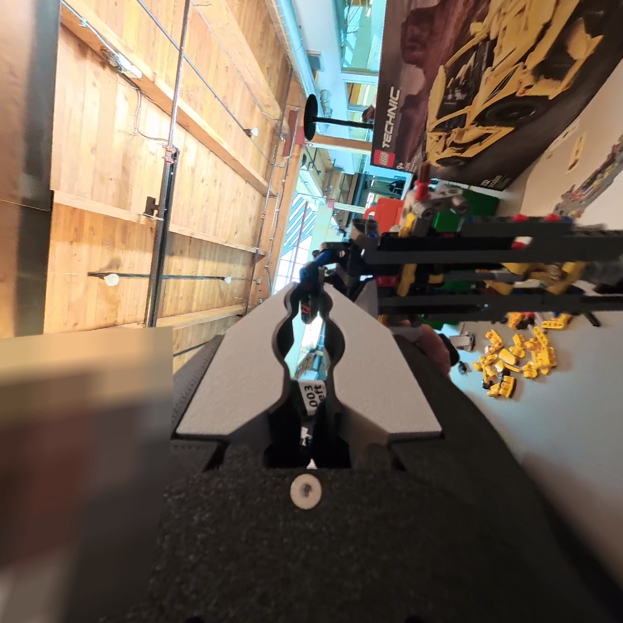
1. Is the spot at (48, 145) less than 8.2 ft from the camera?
yes
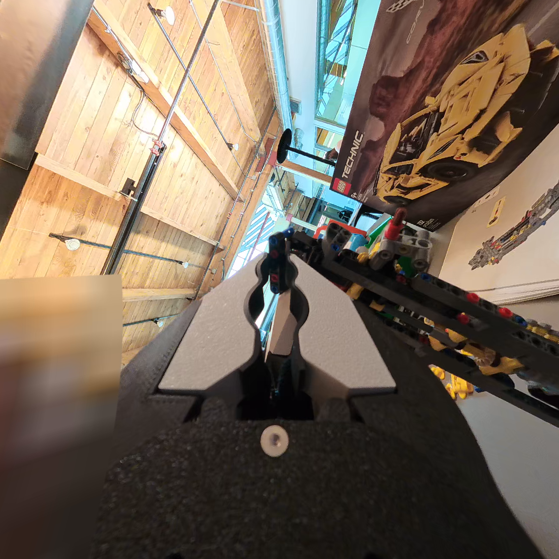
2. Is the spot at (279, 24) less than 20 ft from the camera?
yes
